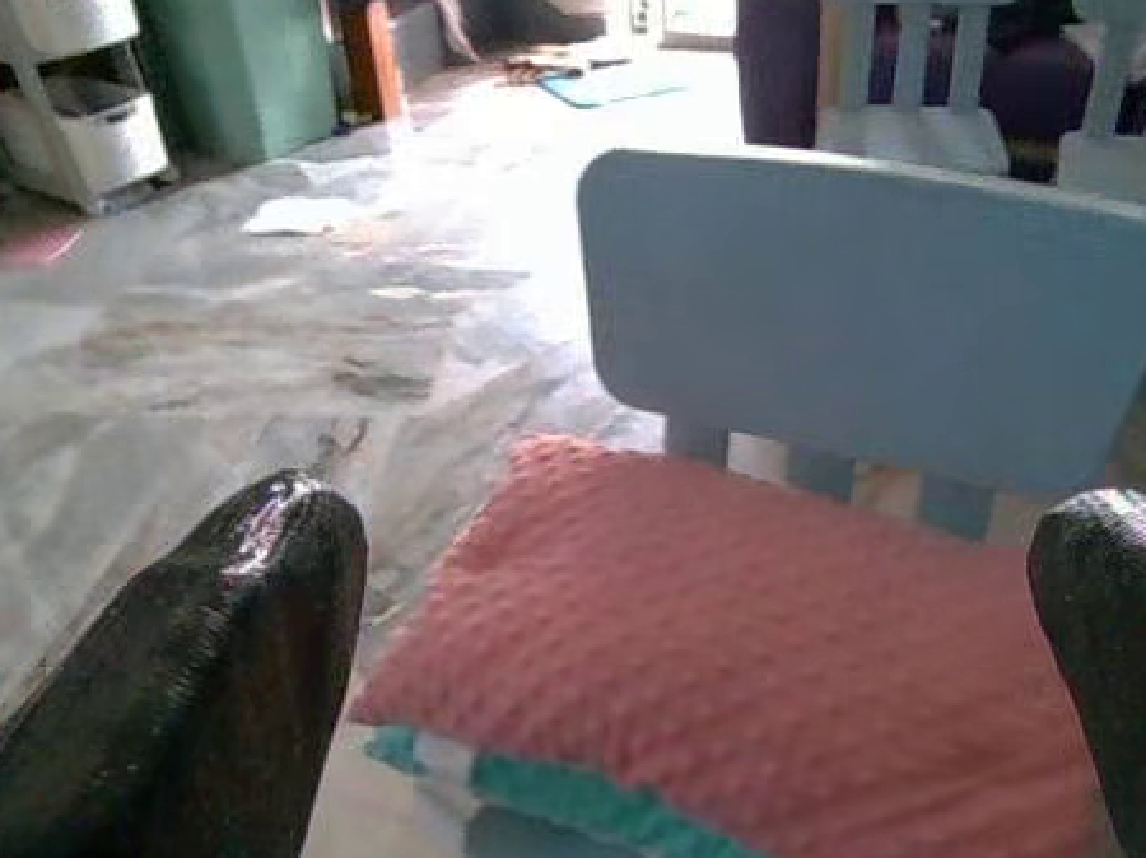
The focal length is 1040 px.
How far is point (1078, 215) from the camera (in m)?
0.57
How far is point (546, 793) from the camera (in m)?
0.64
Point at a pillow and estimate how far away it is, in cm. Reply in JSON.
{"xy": [770, 696], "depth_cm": 54.5}
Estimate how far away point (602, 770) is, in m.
0.58
